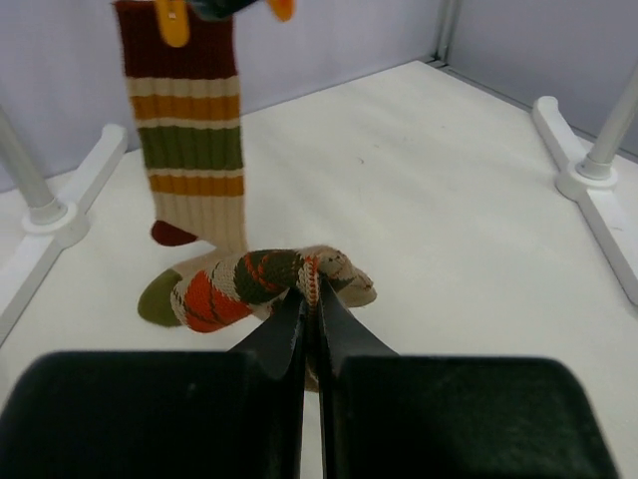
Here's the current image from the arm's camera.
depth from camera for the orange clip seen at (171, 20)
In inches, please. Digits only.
8
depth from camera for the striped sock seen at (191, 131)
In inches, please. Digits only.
10
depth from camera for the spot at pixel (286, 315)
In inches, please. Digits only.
4
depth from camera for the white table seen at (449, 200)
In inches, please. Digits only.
18
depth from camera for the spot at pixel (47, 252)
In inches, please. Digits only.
15
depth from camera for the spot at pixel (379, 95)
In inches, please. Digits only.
25
